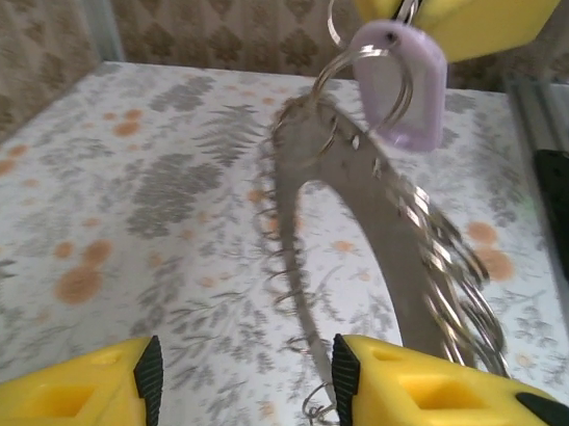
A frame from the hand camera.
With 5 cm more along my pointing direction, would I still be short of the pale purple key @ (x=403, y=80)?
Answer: Nope
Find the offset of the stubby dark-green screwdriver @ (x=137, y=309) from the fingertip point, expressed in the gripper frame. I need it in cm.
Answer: The camera can't see the stubby dark-green screwdriver from here.
